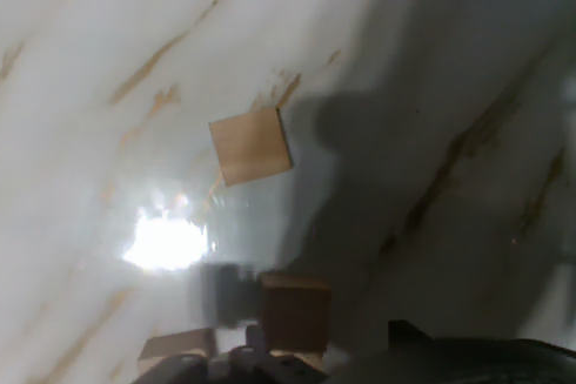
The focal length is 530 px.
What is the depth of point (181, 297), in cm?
26.3
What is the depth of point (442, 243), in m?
0.26
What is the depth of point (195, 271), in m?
0.26
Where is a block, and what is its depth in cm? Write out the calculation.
Location: (247, 134)
Endpoints: (218, 155), (284, 137)
Size in the image = √((284 − 218)² + (155 − 137)²) = 68 px
Physical size ≈ 2.9 cm
Distance = focal length × physical size ÷ size in the image = 530 × 2.9 ÷ 68 = 22.6 cm
